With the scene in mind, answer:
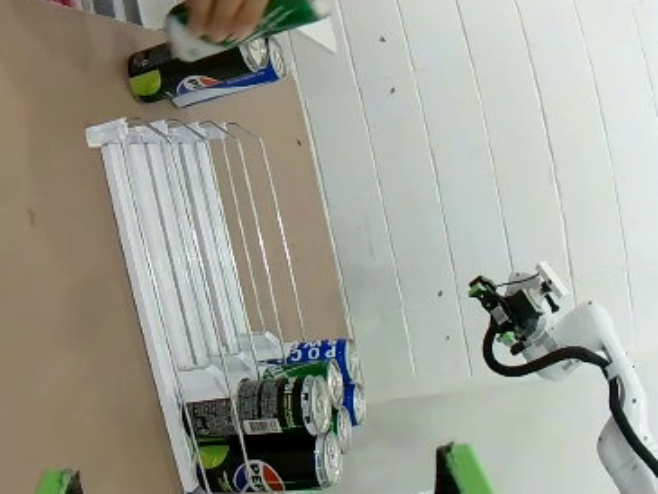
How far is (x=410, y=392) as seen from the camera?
2.224m

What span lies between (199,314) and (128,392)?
15.1cm

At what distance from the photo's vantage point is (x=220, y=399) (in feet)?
1.923

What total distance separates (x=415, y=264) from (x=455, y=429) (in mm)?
591

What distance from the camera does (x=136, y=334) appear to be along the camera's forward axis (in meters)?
0.573

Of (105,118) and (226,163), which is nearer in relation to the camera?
(105,118)

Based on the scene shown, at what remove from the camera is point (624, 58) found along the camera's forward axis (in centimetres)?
197.6

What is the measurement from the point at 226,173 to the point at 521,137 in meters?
1.481

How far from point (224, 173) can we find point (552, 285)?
629mm

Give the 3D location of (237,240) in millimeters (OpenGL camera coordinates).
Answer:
(-117, 8, -827)

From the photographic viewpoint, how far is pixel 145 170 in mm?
624

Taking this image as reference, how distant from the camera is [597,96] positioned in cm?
200.5

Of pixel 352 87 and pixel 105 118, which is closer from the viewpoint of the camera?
pixel 105 118

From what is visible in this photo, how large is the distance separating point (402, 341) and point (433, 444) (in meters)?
0.381

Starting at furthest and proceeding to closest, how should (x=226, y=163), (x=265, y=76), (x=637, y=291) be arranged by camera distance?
1. (x=637, y=291)
2. (x=226, y=163)
3. (x=265, y=76)

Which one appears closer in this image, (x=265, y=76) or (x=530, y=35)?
(x=265, y=76)

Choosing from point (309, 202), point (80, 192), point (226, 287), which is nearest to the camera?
point (80, 192)

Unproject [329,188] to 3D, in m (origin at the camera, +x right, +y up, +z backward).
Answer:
(0.001, 0.200, -2.223)

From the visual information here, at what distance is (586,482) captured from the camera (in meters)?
2.087

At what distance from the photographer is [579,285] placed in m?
2.065

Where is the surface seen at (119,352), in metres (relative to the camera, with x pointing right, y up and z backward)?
(-0.182, -0.092, -0.544)

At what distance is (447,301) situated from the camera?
216.4 cm

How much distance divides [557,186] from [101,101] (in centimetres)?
176.9
